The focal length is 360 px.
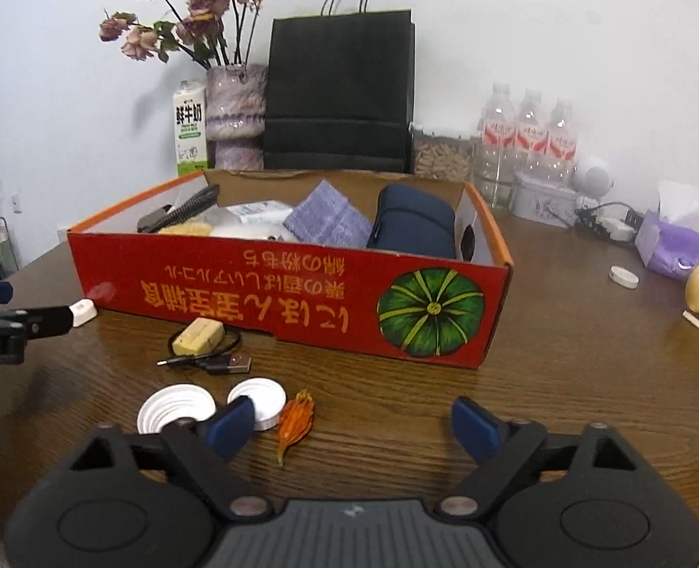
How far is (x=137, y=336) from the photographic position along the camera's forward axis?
22.8 cm

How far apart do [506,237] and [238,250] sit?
0.357 meters

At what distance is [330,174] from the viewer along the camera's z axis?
1.293 feet

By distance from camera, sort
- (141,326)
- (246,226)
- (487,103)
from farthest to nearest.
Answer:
(487,103) > (246,226) > (141,326)

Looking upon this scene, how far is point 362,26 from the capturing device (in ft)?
1.568

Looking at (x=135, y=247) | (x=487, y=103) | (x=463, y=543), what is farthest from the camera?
(x=487, y=103)

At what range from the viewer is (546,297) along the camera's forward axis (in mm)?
295

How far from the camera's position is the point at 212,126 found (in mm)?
605

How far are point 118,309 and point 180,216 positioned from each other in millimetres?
93

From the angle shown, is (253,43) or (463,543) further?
(253,43)

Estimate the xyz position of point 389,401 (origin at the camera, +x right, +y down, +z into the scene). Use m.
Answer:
(0.021, 0.063, 0.186)

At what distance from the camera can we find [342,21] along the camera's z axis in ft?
1.589

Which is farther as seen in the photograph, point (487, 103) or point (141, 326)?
point (487, 103)

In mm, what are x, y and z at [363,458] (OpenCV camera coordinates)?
(6, 81, 153)

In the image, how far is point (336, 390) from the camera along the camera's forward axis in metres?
0.192

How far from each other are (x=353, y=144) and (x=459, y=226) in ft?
0.996

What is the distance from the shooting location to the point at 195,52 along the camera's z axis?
532 mm

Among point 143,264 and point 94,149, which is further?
point 94,149

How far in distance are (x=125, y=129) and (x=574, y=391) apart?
1.085m

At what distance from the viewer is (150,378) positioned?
0.628 feet

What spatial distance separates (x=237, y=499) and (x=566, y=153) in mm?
687

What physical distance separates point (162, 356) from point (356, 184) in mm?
276

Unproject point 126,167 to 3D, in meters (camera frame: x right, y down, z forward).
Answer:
(-0.625, -0.341, 0.831)
